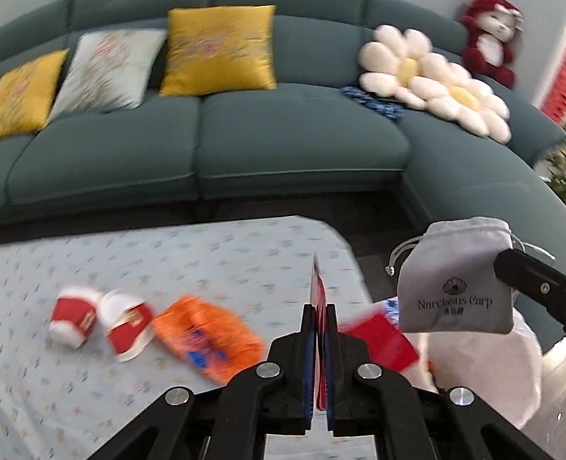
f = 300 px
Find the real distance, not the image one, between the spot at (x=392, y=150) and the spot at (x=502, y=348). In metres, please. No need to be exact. I'd say 0.71 metres.
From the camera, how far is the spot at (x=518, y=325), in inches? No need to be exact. Around 14 inches.
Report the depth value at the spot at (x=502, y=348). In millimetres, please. 391 millimetres or so.
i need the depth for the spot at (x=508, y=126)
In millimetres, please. Close to 1093 millimetres.
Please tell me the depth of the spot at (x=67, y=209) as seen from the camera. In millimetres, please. Roughly 750 millimetres.
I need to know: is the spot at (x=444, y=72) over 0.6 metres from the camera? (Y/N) Y
